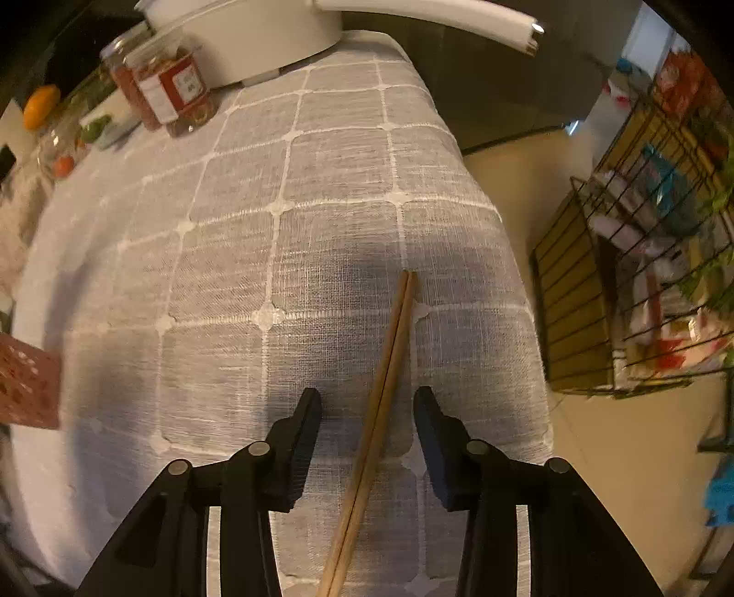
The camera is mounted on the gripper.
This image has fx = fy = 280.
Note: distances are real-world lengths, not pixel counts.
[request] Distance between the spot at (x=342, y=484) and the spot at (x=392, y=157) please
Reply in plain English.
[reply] They're about 18.8 centimeters apart.
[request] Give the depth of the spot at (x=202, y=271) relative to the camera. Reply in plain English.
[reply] Around 14.5 centimeters.
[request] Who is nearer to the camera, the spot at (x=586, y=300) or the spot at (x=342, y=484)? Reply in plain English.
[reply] The spot at (x=342, y=484) is nearer the lens.
